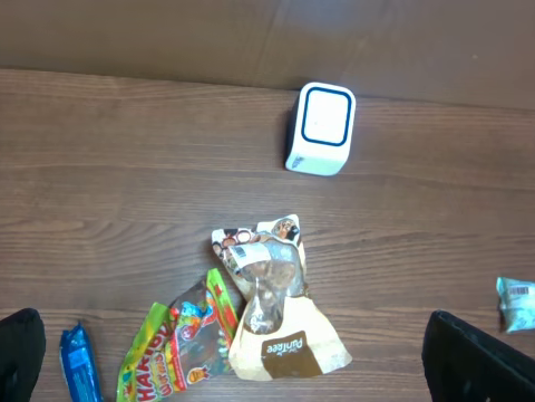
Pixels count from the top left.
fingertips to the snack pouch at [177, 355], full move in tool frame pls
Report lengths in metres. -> 0.065 left, 0.291 down, 0.244 forward
